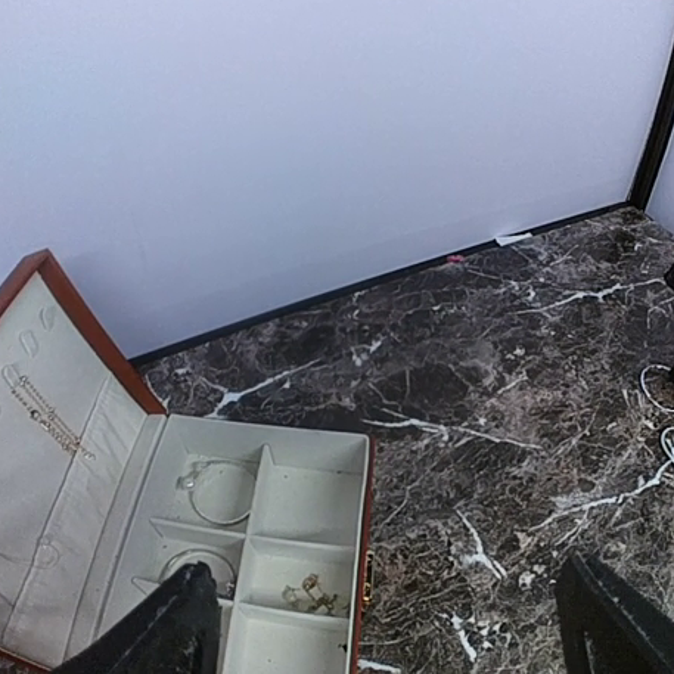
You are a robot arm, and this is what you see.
the box at column 68, row 496 left or right of hand: left
gripper advance to level with the box at column 68, row 496: 5.8 in
